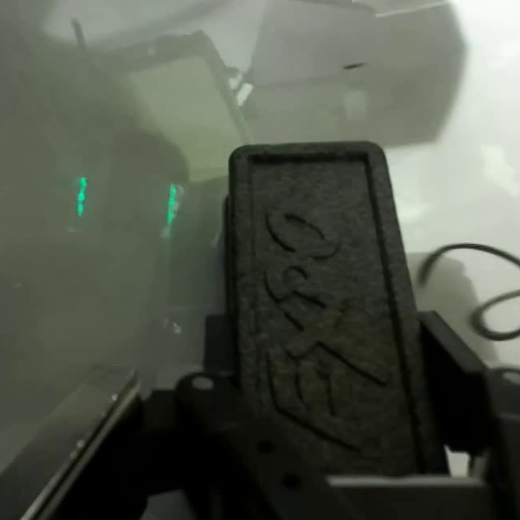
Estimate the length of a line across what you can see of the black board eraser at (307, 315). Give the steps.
Actual size ≈ 5.0 cm
Edges: (232, 330), (413, 296)
Size in the image = sqrt((413 - 232)^2 + (330 - 296)^2) = 184 px
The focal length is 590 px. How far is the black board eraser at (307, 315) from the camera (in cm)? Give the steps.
Distance from the camera = focal length * actual size / size in the image = 590 * 5.0 / 184 = 16.0 cm
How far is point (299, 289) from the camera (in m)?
0.158
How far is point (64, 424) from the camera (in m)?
0.107
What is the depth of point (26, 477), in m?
0.094
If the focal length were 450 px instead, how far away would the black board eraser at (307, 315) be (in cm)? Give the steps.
Distance from the camera = focal length * actual size / size in the image = 450 * 5.0 / 184 = 12.2 cm
